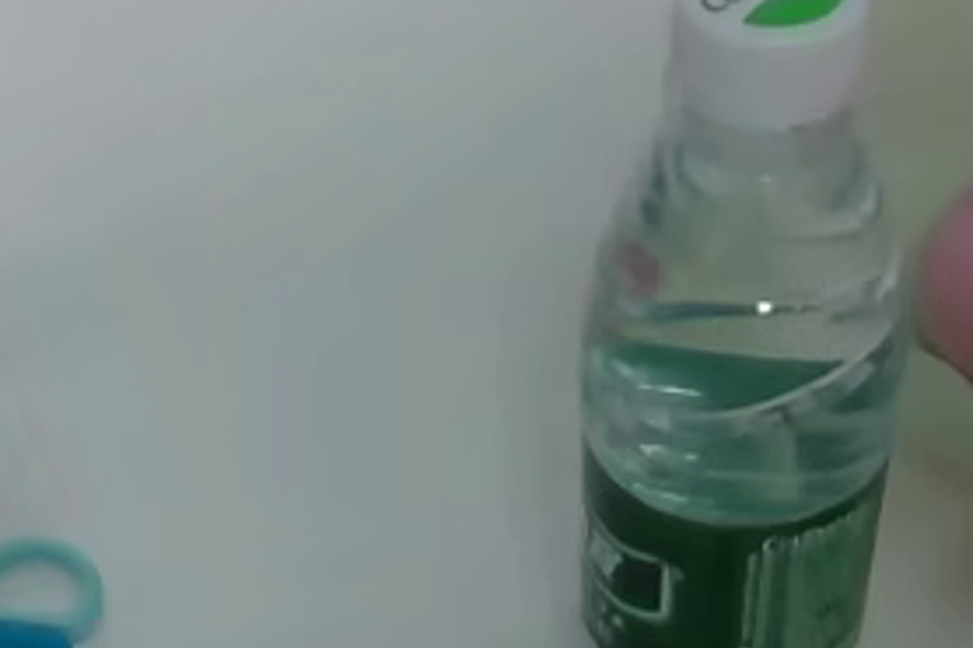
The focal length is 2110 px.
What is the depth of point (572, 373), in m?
0.544
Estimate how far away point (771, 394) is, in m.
0.369
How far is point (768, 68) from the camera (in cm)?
32.4
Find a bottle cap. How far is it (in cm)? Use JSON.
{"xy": [775, 22], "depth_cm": 33.1}
